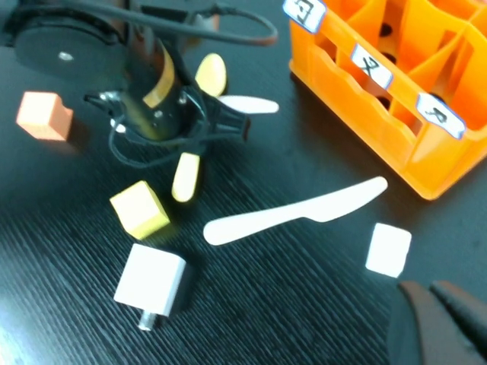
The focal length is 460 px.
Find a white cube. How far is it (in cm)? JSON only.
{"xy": [388, 248], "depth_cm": 39.9}
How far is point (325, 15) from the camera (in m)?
0.349
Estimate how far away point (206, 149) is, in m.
0.458
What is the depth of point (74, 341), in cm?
40.8
